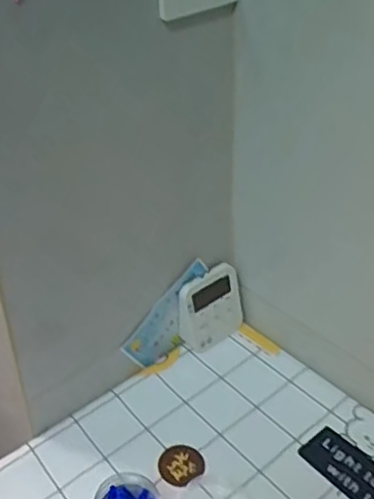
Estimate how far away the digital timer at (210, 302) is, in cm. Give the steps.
Edges: (212, 267), (211, 346)
Real span: about 8.4 cm
Apparent span = sqrt((212 - 211)^2 + (346 - 267)^2) = 79 px
Focal length: about 600 px
Distance = focal length * real span / apparent span = 600 * 8.4 / 79 = 63.8 cm
